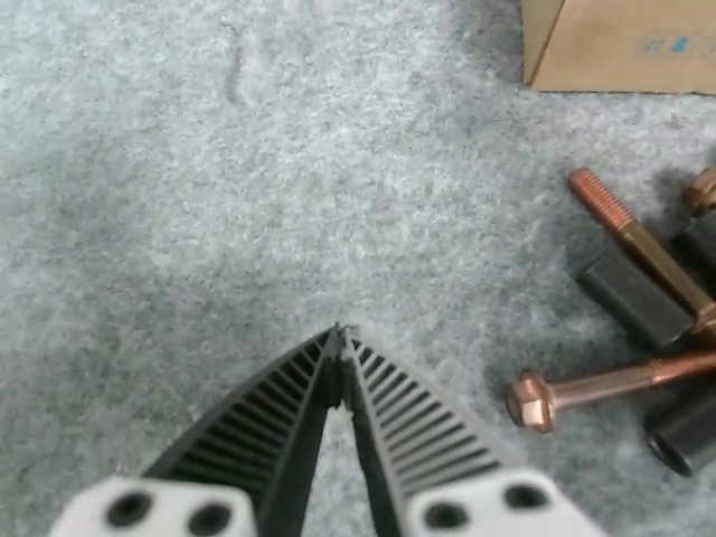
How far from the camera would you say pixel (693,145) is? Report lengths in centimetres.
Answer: Approximately 19.8 centimetres.
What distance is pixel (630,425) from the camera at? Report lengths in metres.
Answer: Approximately 0.165 metres.
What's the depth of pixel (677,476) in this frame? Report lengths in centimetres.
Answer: Approximately 15.9 centimetres.
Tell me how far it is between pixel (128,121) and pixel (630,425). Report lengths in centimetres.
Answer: Approximately 22.6 centimetres.
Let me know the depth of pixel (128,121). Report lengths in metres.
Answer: Approximately 0.217 metres.
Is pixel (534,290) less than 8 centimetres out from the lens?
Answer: No.
